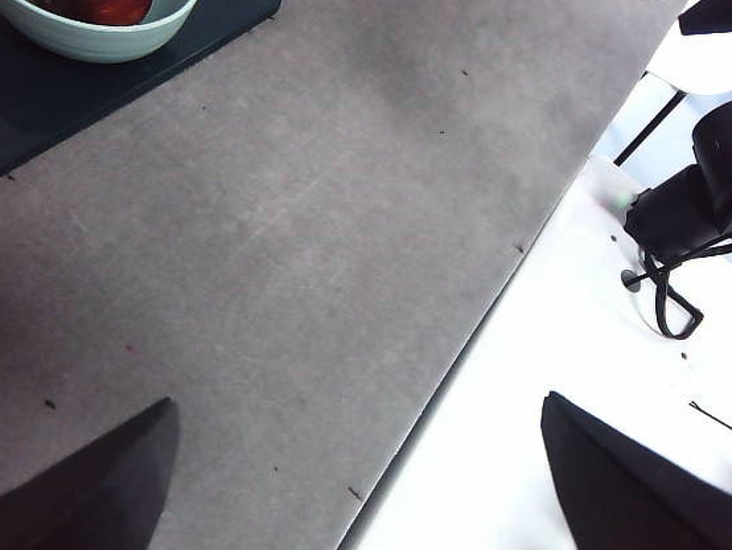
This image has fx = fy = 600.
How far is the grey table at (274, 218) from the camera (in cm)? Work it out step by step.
Real span ≈ 25.7 cm
Edges: (113, 114), (464, 340)
Span in the image = √((464 - 113)² + (340 - 114)²) = 417 px
Distance = focal length × real span / span in the image = 600 × 25.7 / 417 = 37.0 cm
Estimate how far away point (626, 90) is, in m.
0.594
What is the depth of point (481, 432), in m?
0.371
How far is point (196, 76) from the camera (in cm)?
39.0
